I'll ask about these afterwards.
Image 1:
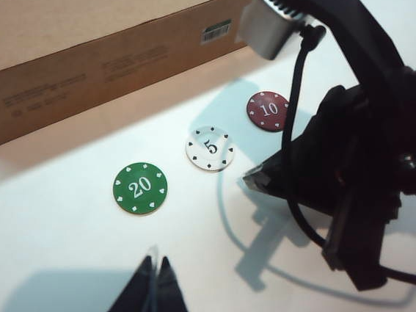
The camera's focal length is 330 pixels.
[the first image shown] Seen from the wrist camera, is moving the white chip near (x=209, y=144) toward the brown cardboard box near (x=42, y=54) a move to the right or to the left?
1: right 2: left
2
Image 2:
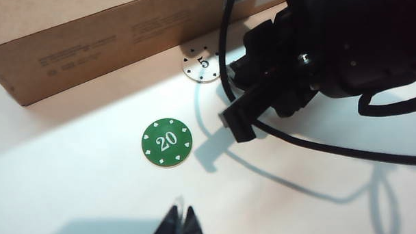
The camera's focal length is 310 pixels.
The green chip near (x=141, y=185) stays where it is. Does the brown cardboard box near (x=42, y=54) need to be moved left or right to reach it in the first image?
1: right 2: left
1
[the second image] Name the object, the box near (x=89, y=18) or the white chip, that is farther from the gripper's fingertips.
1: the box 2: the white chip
2
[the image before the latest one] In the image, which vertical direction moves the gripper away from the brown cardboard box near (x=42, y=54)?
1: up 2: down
2
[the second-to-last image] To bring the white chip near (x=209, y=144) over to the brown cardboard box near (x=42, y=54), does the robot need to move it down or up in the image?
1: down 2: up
2
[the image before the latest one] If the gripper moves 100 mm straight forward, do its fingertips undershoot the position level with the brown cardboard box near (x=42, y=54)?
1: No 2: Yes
2
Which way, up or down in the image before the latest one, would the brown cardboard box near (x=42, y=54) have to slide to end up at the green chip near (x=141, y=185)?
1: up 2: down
2
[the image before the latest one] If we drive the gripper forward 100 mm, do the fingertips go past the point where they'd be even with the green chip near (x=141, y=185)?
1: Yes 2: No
2
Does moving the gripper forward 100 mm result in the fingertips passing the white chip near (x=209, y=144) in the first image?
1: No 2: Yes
1
